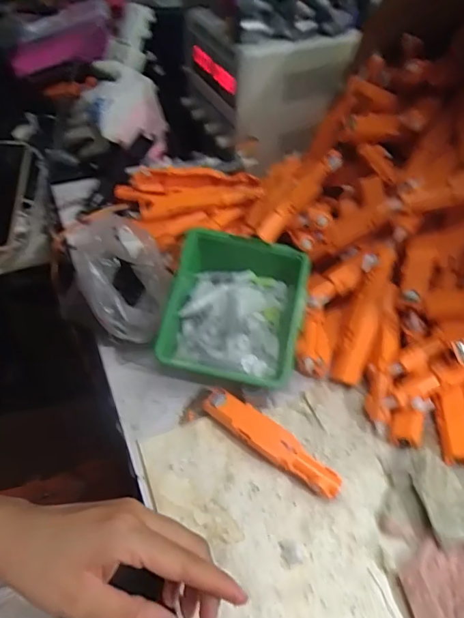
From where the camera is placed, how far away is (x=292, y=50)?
438mm

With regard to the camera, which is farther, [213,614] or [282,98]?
[282,98]

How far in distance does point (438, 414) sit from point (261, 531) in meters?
0.174

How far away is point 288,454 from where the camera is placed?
37.2cm

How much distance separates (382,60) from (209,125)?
0.176 m

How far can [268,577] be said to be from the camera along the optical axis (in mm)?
340

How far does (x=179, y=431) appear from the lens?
39.3 centimetres

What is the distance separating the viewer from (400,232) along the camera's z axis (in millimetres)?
402

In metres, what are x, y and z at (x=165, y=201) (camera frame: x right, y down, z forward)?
(-0.064, -0.104, 0.472)

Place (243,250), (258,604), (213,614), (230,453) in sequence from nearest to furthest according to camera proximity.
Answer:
(213,614)
(258,604)
(230,453)
(243,250)

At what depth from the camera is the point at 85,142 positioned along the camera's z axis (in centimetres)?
54.6

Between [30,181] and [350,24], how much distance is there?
0.374m

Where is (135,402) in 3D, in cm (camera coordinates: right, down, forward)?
(-8.0, 7.7, 40.5)

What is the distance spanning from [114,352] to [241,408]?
0.402 feet

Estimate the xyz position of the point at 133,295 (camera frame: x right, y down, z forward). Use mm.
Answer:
(-86, -12, 423)

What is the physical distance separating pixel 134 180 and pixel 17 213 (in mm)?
141

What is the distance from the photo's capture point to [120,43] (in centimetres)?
53.4

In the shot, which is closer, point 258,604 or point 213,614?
point 213,614

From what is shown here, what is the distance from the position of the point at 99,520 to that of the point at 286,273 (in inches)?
10.20

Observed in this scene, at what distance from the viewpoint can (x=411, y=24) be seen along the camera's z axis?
0.452m

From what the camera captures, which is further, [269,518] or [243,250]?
[243,250]

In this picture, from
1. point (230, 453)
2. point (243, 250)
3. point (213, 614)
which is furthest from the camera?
point (243, 250)

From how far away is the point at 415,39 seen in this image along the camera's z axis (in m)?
0.447
